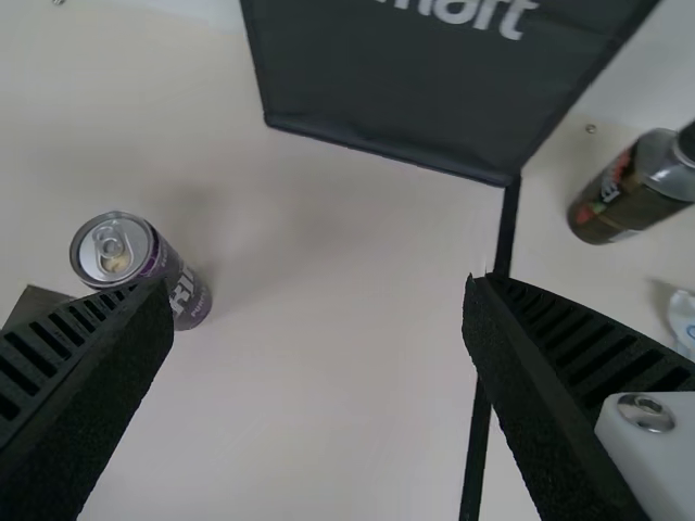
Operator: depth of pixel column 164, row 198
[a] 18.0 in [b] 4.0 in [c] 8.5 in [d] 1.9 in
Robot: a
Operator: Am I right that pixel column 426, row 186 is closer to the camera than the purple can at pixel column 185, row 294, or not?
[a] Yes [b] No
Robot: b
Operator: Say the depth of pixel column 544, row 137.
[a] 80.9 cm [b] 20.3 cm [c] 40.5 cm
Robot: c
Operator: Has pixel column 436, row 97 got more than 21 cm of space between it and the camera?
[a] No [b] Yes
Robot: b
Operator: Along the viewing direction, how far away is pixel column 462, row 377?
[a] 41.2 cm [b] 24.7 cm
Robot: a
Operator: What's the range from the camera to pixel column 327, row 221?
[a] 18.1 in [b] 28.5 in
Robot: a
